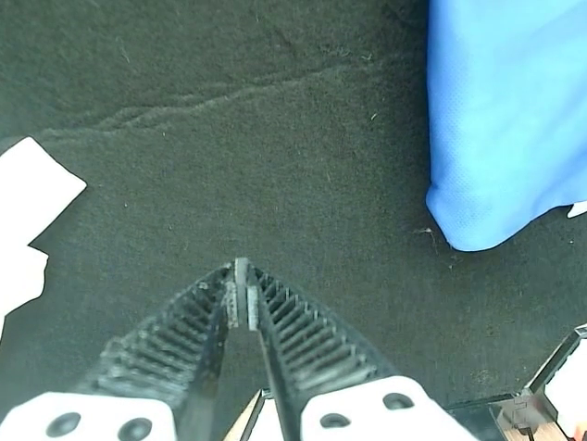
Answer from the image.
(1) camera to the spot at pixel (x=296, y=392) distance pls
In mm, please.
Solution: 84mm
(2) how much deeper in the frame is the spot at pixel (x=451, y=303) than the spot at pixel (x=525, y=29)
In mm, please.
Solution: 113mm
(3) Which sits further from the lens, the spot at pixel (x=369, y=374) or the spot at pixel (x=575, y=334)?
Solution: the spot at pixel (x=575, y=334)
